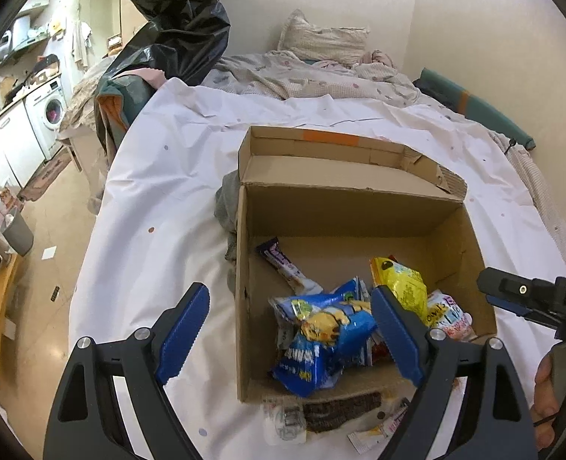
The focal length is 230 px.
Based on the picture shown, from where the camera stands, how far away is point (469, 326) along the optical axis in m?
0.191

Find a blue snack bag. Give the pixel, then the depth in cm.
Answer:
[325, 344], 16.0 cm

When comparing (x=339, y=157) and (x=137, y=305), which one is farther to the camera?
(x=339, y=157)

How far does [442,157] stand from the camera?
0.536m

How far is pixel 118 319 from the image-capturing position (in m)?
0.229

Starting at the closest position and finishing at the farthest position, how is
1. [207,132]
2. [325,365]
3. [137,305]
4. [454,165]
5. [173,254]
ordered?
[325,365] < [137,305] < [173,254] < [207,132] < [454,165]

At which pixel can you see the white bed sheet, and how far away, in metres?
(157, 194), 0.334 metres

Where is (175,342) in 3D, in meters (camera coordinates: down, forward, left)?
(0.042, 0.072, 0.041)

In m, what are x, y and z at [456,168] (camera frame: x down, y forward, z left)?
(-0.179, 0.523, -0.512)

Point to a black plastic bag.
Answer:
(175, 30)

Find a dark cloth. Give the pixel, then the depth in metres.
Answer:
(226, 206), 0.321 metres

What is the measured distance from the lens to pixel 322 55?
1.148 m

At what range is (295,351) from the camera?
16.9 cm

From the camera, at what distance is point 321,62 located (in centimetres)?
114.2

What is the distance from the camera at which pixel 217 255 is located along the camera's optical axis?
30.4 centimetres

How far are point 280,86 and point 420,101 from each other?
2.136 feet

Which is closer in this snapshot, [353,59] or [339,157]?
[339,157]

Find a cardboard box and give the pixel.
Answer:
(243, 284)

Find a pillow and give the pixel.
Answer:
[325,36]

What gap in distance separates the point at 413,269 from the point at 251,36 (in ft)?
4.979

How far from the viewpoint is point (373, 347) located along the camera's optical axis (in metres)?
0.227

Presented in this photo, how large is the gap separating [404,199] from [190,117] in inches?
18.55

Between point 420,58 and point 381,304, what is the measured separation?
1.904 m
